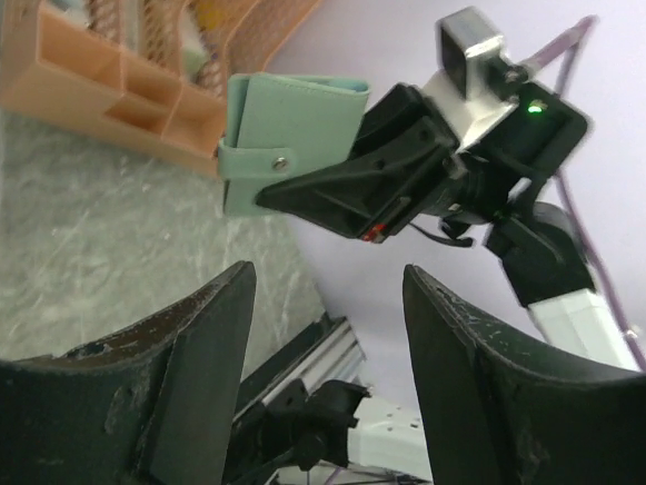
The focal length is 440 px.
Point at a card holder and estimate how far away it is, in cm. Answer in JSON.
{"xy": [292, 124], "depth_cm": 24.6}
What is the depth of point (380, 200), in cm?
29.6
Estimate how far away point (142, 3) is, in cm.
62.9
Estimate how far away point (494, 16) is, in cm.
60.5
